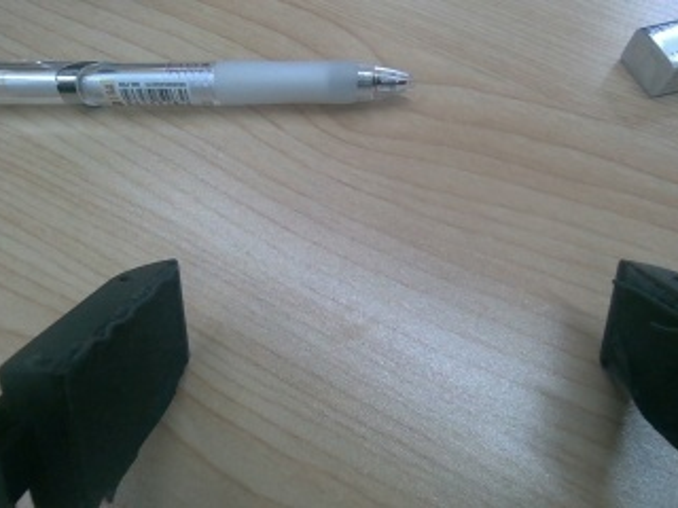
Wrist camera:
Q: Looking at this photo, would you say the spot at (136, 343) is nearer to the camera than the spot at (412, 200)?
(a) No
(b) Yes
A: (b)
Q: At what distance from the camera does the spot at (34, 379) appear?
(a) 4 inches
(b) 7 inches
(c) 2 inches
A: (c)
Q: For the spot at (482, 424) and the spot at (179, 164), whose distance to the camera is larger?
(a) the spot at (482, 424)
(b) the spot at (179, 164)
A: (b)
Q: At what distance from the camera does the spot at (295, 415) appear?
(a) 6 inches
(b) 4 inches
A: (b)
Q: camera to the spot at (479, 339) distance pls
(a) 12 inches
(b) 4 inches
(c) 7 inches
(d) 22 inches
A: (b)
